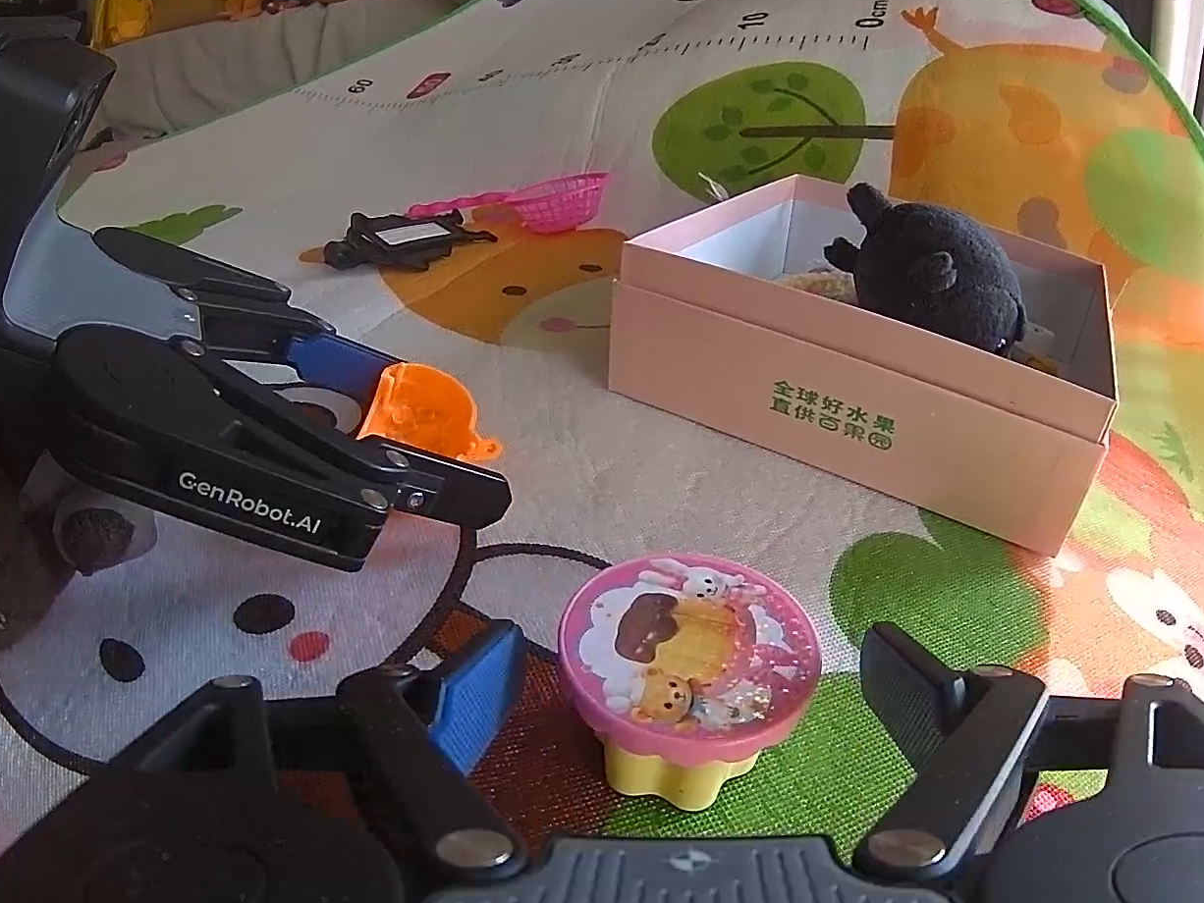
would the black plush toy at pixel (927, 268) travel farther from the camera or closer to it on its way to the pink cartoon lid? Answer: closer
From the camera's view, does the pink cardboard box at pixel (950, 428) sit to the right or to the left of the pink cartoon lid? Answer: right
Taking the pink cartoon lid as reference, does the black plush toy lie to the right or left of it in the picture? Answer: right
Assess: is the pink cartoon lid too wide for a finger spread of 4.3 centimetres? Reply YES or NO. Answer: YES
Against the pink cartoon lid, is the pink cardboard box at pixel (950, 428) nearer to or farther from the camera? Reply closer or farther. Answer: farther
